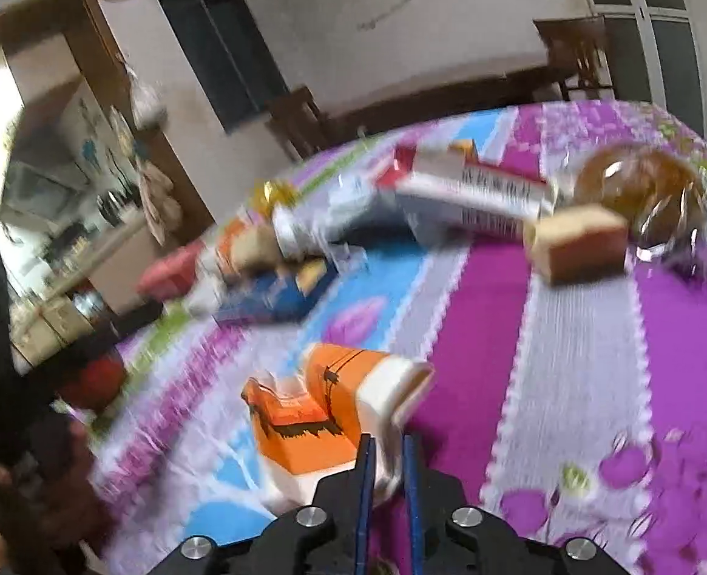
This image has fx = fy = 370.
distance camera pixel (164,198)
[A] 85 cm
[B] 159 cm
[B]
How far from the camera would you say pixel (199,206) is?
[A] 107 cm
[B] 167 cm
[B]
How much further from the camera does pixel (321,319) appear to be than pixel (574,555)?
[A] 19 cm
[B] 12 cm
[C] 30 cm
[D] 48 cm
[A]
